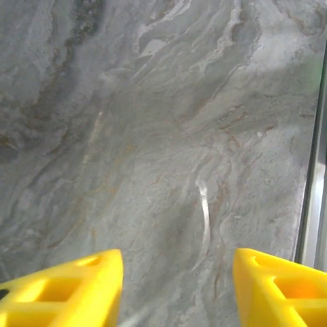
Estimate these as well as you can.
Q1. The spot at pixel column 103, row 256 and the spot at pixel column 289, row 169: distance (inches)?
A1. 9.4 inches.

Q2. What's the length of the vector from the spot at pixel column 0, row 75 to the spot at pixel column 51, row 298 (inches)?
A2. 14.7 inches.

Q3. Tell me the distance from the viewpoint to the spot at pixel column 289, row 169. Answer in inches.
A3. 10.6 inches.

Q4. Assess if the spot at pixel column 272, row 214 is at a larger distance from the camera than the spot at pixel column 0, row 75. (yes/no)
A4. No.

